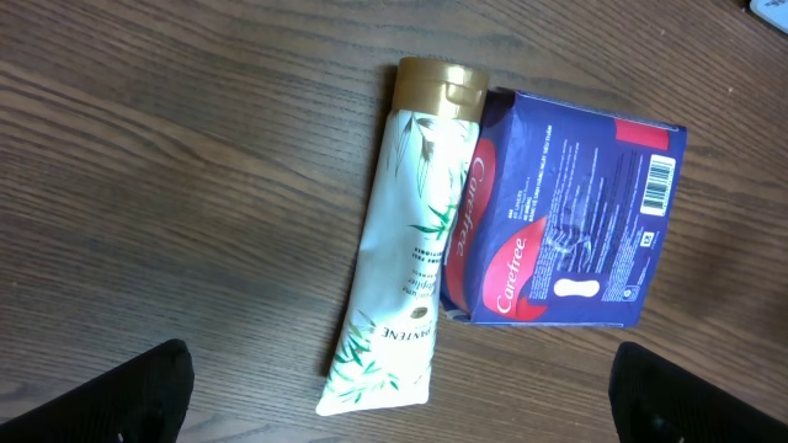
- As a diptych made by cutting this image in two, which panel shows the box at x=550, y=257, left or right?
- right
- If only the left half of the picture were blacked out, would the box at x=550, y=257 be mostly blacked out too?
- no
